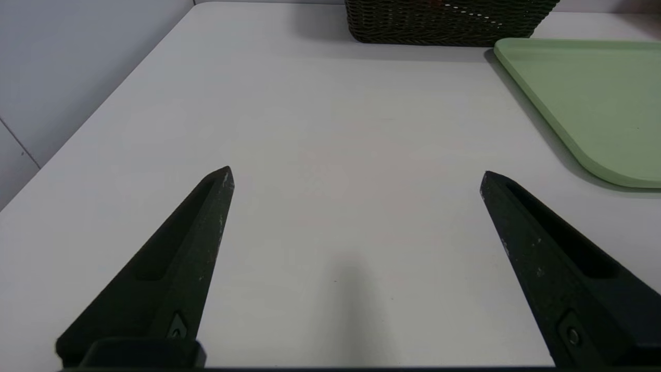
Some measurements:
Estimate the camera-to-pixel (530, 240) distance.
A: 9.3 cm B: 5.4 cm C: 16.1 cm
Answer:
A
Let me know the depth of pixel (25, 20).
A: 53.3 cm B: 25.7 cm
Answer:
B
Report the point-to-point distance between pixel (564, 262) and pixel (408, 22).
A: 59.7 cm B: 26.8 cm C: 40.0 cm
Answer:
C
